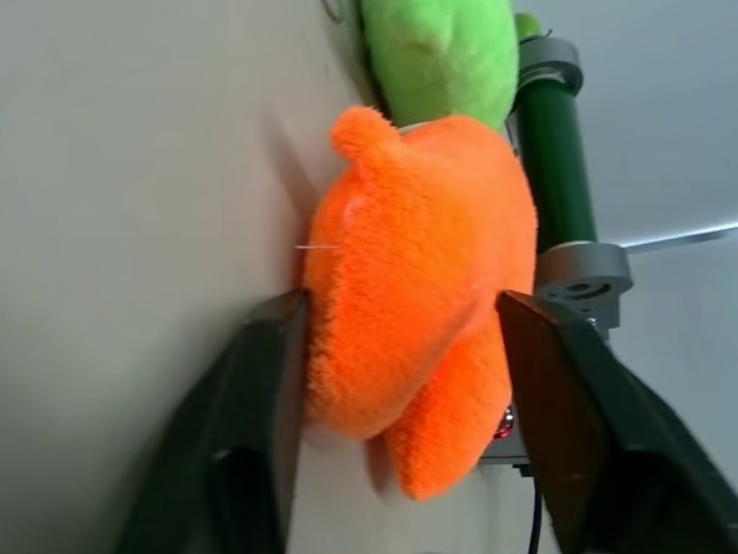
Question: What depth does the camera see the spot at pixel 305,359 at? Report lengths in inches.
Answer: 3.7in

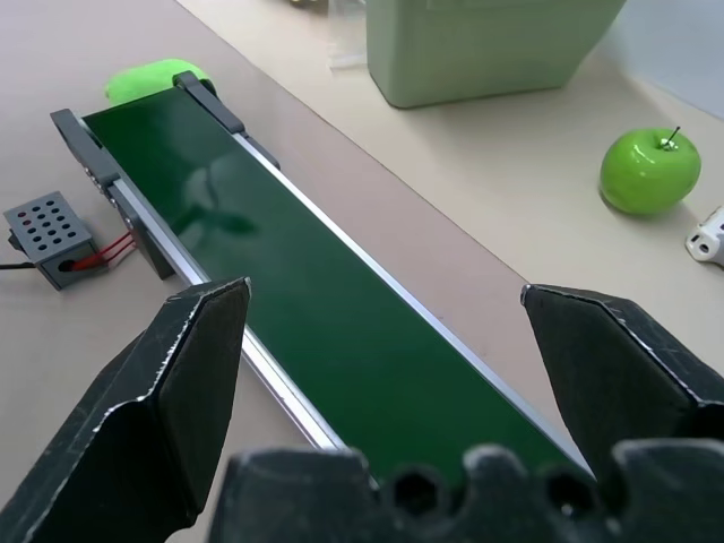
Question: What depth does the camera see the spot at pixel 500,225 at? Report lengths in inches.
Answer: 15.3in

